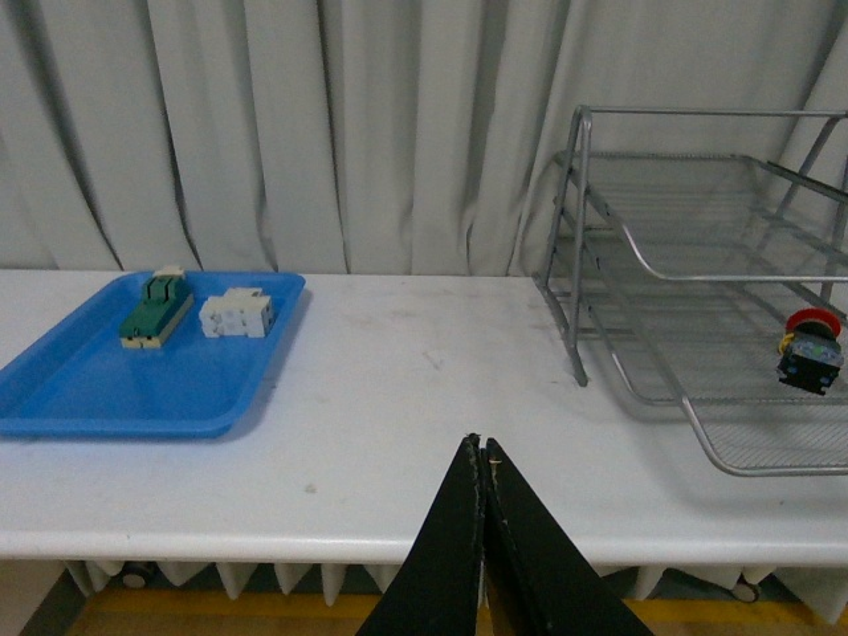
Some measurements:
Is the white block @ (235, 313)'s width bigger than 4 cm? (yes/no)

Yes.

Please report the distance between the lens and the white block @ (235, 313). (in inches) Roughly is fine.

25 in.

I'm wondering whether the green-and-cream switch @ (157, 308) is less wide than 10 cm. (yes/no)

Yes.

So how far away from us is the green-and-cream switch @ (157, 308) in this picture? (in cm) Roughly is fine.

64 cm.

